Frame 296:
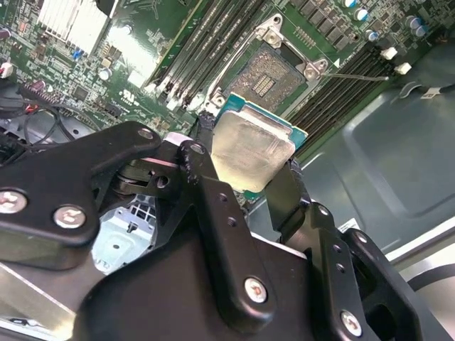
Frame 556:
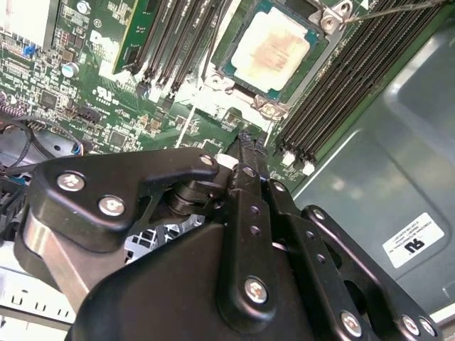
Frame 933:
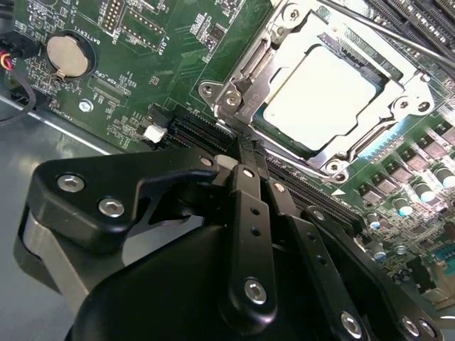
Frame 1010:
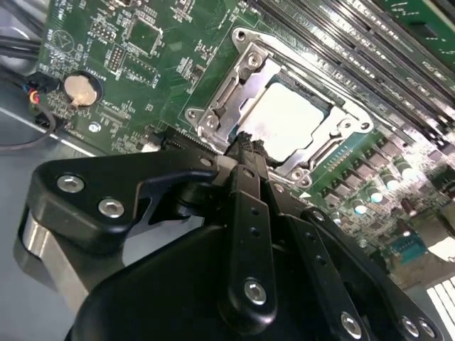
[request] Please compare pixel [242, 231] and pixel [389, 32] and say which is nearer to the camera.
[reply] pixel [242, 231]
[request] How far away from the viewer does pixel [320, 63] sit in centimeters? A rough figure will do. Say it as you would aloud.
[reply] sixteen centimetres
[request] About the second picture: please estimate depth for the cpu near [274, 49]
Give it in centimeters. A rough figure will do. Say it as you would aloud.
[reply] nineteen centimetres
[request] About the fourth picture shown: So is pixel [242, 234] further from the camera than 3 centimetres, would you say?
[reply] yep
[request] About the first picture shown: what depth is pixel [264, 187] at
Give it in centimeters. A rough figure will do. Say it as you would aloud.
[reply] sixteen centimetres
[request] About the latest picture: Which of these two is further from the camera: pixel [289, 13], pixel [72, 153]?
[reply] pixel [72, 153]
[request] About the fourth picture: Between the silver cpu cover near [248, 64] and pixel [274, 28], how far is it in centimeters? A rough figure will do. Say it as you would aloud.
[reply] two centimetres
